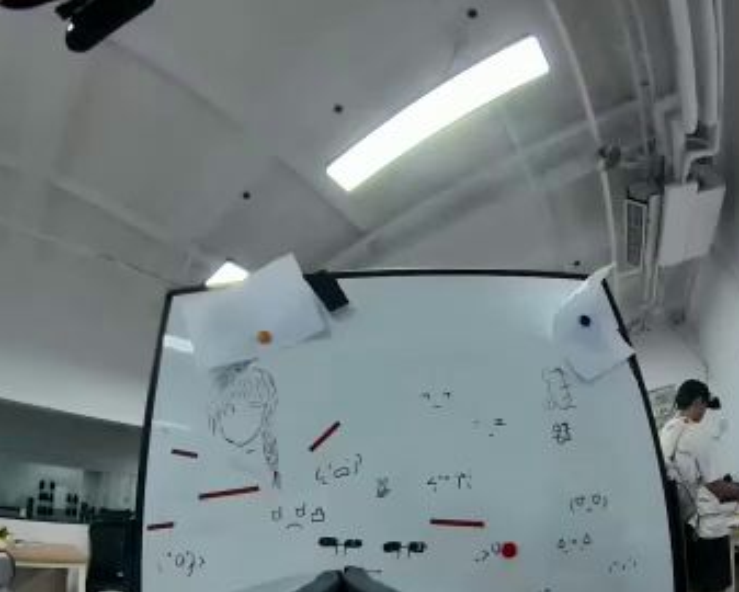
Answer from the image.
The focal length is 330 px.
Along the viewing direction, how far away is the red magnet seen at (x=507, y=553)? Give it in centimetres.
About 46.5 cm from the camera.
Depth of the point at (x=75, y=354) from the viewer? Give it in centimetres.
Roughly 278.4 cm.
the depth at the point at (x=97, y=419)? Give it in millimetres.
About 3005 mm from the camera.
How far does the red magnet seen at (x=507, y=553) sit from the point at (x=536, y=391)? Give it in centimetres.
roughly 35.0 cm
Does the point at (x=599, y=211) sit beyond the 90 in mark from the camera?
Yep
